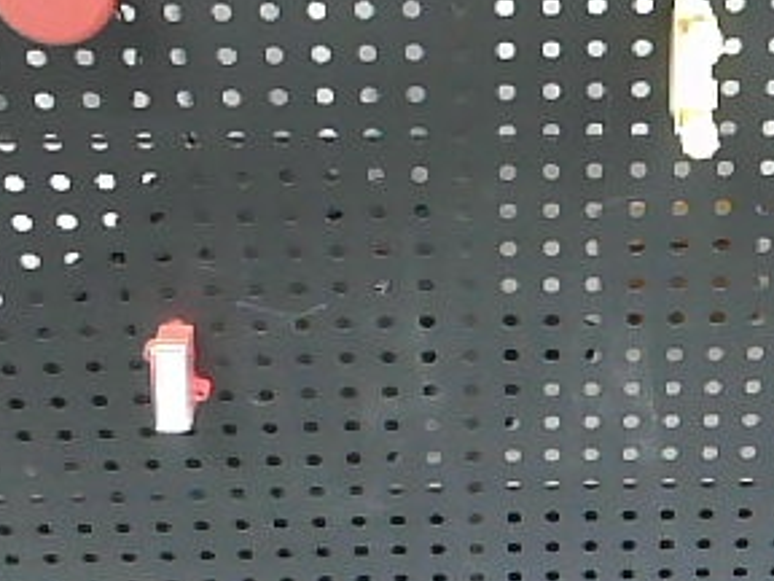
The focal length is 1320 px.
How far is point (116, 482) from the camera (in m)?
0.534
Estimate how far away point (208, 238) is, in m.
0.482
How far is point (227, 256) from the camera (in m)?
0.486
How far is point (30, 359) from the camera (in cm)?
50.4
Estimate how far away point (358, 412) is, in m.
0.520
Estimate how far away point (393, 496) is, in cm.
54.0
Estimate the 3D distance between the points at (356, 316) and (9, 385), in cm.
13.9
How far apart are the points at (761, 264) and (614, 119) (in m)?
0.081
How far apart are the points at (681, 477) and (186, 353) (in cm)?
20.1
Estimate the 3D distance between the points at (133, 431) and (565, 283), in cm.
18.2
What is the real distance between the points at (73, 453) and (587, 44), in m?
0.263
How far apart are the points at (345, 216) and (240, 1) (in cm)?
8.8
